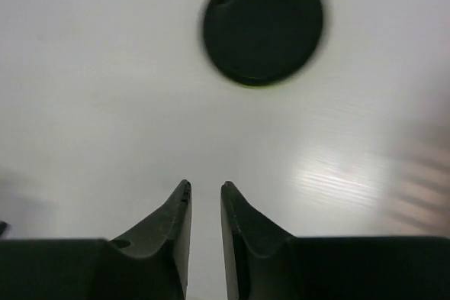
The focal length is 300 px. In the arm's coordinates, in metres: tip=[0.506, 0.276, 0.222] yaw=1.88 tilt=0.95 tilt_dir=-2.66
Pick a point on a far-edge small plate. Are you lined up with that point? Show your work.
Far-edge small plate: pixel (263, 24)
Spot straight below the gripper: (248, 168)
Gap right in the image ~ 0.024 m
Gap up in the image ~ 0.169 m
Image right, in the arm's axes = (cos(yaw), sin(yaw)) = (cos(1.88), sin(1.88)) = (-0.304, 0.953)
Image up, in the arm's axes = (-sin(yaw), cos(yaw)) = (-0.953, -0.304)
Move = gap right * image right + gap up * image up = 0.024 * (-0.304, 0.953) + 0.169 * (-0.953, -0.304) = (-0.168, -0.029) m
Target = tip + move = (0.506, 0.276) + (-0.168, -0.029) = (0.338, 0.247) m
Distance to move = sqrt((-0.168)**2 + (-0.029)**2) = 0.170 m
Lined up (within 0.02 m)? 0.170 >= 0.02, so no
